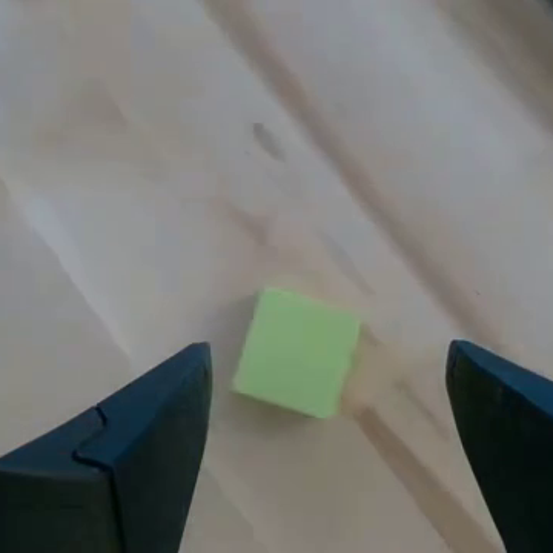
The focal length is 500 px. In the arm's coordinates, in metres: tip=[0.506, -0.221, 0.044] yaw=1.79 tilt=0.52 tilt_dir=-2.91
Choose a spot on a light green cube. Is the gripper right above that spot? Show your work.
Light green cube: pixel (298, 352)
Going straight down, the gripper lands at: (327, 361)
Offset right in the picture ≈ -0.008 m
Offset up in the picture ≈ 0.003 m
Picture right, in the arm's axes = (cos(yaw), sin(yaw)) = (cos(1.79), sin(1.79)) = (-0.217, 0.976)
Picture up, in the arm's axes = (-sin(yaw), cos(yaw)) = (-0.976, -0.217)
Move = offset right * picture right + offset up * picture up = -0.008 * (-0.217, 0.976) + 0.003 * (-0.976, -0.217) = (-0.001, -0.008) m
Target = tip + move = (0.506, -0.221) + (-0.001, -0.008) = (0.505, -0.229) m
Distance to move = sqrt((-0.001)^2 + (-0.008)^2) = 0.008 m
Lined up (within 0.02 m)? 0.008 < 0.02, so yes
